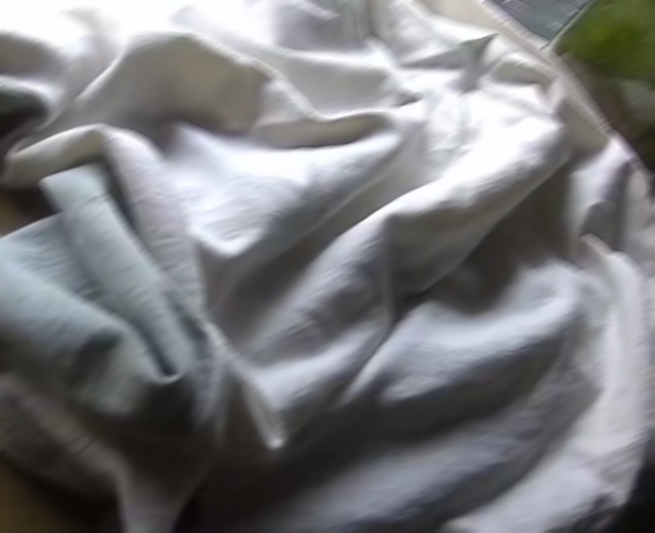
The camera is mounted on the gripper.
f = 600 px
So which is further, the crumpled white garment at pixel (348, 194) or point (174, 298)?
the crumpled white garment at pixel (348, 194)

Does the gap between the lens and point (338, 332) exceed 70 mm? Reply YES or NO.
YES

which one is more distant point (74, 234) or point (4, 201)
point (4, 201)

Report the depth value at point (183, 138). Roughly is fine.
164 mm

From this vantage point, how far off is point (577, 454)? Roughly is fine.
194 mm

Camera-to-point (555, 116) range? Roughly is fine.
291 mm

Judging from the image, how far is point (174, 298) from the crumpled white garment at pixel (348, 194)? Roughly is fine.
83 mm

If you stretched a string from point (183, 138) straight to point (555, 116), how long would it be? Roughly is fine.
208 mm

